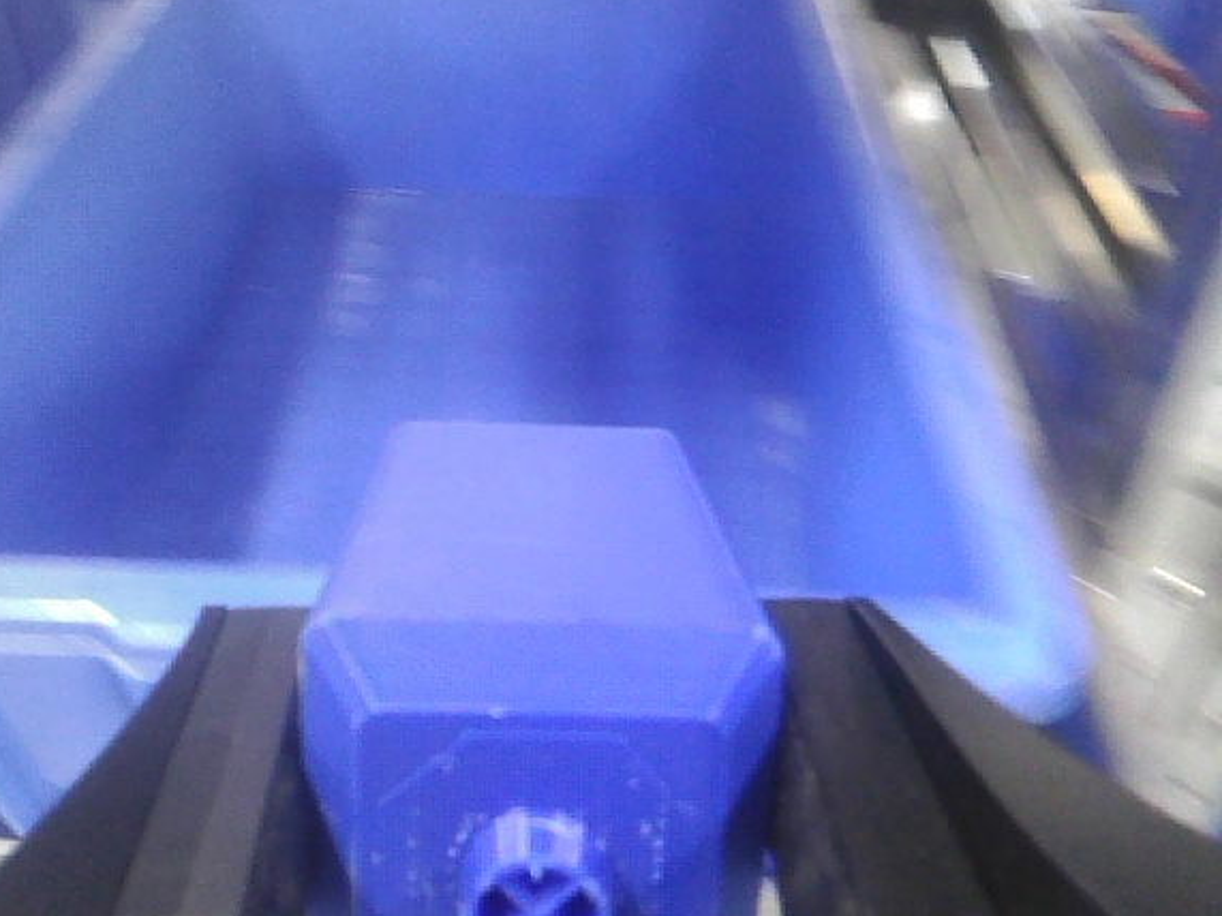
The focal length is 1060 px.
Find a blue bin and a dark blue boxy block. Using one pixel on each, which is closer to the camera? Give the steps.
Blue bin: pixel (358, 185), depth ≈ 67.0 cm
Dark blue boxy block: pixel (544, 662), depth ≈ 8.1 cm
Compare the depths: 8.1 < 67.0
Closer to the camera: dark blue boxy block
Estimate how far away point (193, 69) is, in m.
0.585
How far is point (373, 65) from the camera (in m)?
0.621
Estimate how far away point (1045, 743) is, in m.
0.080
